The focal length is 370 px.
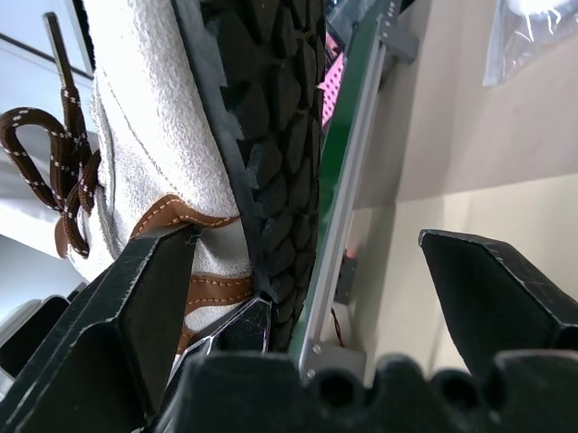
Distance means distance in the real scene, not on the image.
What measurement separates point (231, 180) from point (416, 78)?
442 mm

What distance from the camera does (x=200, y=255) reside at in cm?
10.2

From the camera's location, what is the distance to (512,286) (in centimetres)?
6.9

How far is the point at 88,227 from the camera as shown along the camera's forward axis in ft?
0.431

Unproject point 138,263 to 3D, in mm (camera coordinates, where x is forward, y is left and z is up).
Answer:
(69, 29, -9)

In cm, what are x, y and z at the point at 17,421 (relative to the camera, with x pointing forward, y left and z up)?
(4.7, 3.5, -2.7)

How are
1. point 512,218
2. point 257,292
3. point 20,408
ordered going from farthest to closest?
point 512,218
point 257,292
point 20,408

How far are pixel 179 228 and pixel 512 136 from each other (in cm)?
28.4

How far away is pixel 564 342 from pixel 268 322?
0.071 meters

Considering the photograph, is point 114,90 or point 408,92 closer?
point 114,90

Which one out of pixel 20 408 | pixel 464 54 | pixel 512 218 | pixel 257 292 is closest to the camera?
pixel 20 408

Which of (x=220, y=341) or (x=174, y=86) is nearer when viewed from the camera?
(x=174, y=86)

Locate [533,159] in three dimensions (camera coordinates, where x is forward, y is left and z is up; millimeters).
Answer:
(256, -171, 40)

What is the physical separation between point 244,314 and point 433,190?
0.293 m

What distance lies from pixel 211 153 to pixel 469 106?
13.18 inches

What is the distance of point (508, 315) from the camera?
7.1cm

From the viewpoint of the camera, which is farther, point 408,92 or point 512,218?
point 408,92

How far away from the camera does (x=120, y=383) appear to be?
2.47 inches

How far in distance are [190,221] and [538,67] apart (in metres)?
0.306

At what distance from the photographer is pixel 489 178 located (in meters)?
0.289

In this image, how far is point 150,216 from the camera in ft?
0.315

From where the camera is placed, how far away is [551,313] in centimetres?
6.2

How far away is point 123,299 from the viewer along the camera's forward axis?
61 mm
